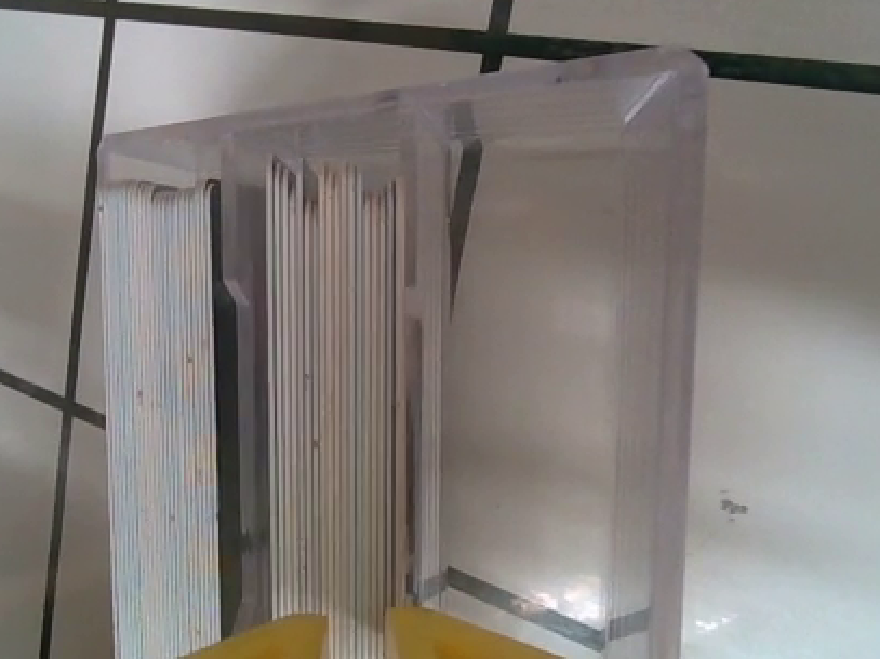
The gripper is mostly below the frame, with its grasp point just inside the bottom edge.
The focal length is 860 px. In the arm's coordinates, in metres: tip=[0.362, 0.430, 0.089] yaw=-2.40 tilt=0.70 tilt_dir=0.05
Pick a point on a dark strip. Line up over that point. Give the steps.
Dark strip: at (83, 256)
Going straight down, the gripper lands at: (574, 511)
Offset right in the image ≈ -0.123 m
Offset up in the image ≈ 0.052 m
Image right, in the arm's axes = (cos(yaw), sin(yaw)) = (cos(-2.40), sin(-2.40)) = (-0.737, -0.675)
Image up, in the arm's axes = (-sin(yaw), cos(yaw)) = (0.675, -0.737)
Move = offset right · image right + offset up · image up = -0.123 · (-0.737, -0.675) + 0.052 · (0.675, -0.737) = (0.126, 0.045) m
Target = tip + move = (0.362, 0.430) + (0.126, 0.045) = (0.488, 0.475) m
Distance to move = √(0.126² + 0.045²) = 0.134 m
Lined up already (within 0.02 m)? 0.134 ≥ 0.02, so no
